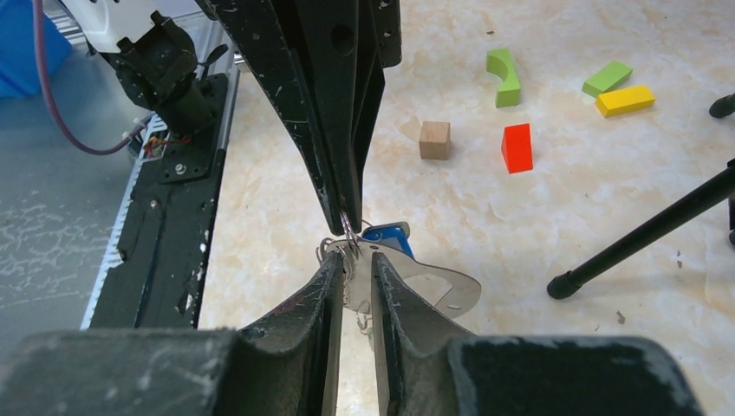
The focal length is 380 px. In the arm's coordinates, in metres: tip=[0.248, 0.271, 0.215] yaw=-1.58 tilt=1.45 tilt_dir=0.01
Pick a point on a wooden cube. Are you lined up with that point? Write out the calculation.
Wooden cube: at (435, 140)
Going straight down, the gripper lands at: (365, 281)
Offset right in the picture ~ 0.052 m
Offset up in the picture ~ 0.216 m
Picture right, in the arm's axes = (cos(yaw), sin(yaw)) = (cos(-1.58), sin(-1.58)) = (-0.009, -1.000)
Picture up, in the arm's axes = (-sin(yaw), cos(yaw)) = (1.000, -0.009)
Move = offset right * picture right + offset up * picture up = 0.052 * (-0.009, -1.000) + 0.216 * (1.000, -0.009) = (0.216, -0.054) m
Target = tip + move = (0.248, 0.271) + (0.216, -0.054) = (0.464, 0.217) m
Length of the move = sqrt(0.216**2 + (-0.054)**2) = 0.223 m
Lined up (within 0.02 m)? 0.223 >= 0.02, so no
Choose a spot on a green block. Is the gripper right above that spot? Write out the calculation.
Green block: at (614, 74)
Going straight down, the gripper lands at: (365, 281)
Offset right in the picture ~ 0.261 m
Offset up in the picture ~ 0.296 m
Picture right, in the arm's axes = (cos(yaw), sin(yaw)) = (cos(-1.58), sin(-1.58)) = (-0.009, -1.000)
Picture up, in the arm's axes = (-sin(yaw), cos(yaw)) = (1.000, -0.009)
Move = offset right * picture right + offset up * picture up = 0.261 * (-0.009, -1.000) + 0.296 * (1.000, -0.009) = (0.294, -0.264) m
Target = tip + move = (0.248, 0.271) + (0.294, -0.264) = (0.542, 0.007) m
Length of the move = sqrt(0.294**2 + (-0.264)**2) = 0.395 m
Lined up (within 0.02 m)? 0.395 >= 0.02, so no
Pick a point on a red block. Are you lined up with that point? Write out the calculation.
Red block: at (517, 147)
Going straight down, the gripper lands at: (365, 281)
Offset right in the picture ~ 0.134 m
Offset up in the picture ~ 0.202 m
Picture right, in the arm's axes = (cos(yaw), sin(yaw)) = (cos(-1.58), sin(-1.58)) = (-0.009, -1.000)
Picture up, in the arm's axes = (-sin(yaw), cos(yaw)) = (1.000, -0.009)
Move = offset right * picture right + offset up * picture up = 0.134 * (-0.009, -1.000) + 0.202 * (1.000, -0.009) = (0.201, -0.136) m
Target = tip + move = (0.248, 0.271) + (0.201, -0.136) = (0.449, 0.135) m
Length of the move = sqrt(0.201**2 + (-0.136)**2) = 0.243 m
Lined up (within 0.02 m)? 0.243 >= 0.02, so no
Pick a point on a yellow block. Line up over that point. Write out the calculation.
Yellow block: at (626, 100)
Going straight down, the gripper lands at: (365, 281)
Offset right in the picture ~ 0.261 m
Offset up in the picture ~ 0.255 m
Picture right, in the arm's axes = (cos(yaw), sin(yaw)) = (cos(-1.58), sin(-1.58)) = (-0.009, -1.000)
Picture up, in the arm's axes = (-sin(yaw), cos(yaw)) = (1.000, -0.009)
Move = offset right * picture right + offset up * picture up = 0.261 * (-0.009, -1.000) + 0.255 * (1.000, -0.009) = (0.253, -0.263) m
Target = tip + move = (0.248, 0.271) + (0.253, -0.263) = (0.501, 0.008) m
Length of the move = sqrt(0.253**2 + (-0.263)**2) = 0.365 m
Lined up already (within 0.02 m)? 0.365 >= 0.02, so no
